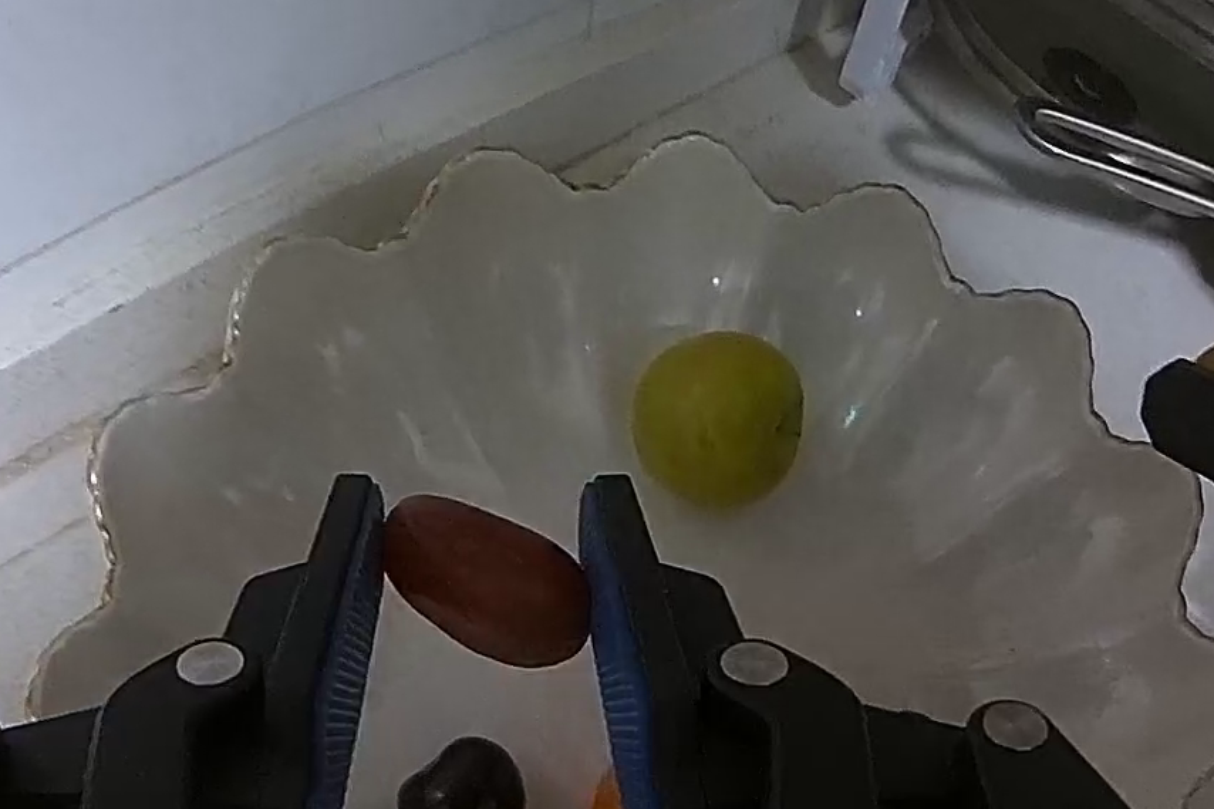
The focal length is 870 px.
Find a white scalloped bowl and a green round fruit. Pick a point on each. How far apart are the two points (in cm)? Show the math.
White scalloped bowl: at (960, 540), depth ≈ 22.2 cm
Green round fruit: at (715, 400), depth ≈ 21.7 cm
Gap in the image plane ≈ 9.4 cm
Depth gap = 22.2 - 21.7 = 0.5 cm
Straight-line distance = sqrt(gap in the image plane^2 + depth gap^2) = sqrt(9.4^2 + 0.5^2) = 9.4 cm
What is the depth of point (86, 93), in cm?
20.7
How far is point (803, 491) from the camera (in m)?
0.241
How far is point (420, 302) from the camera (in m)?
0.233
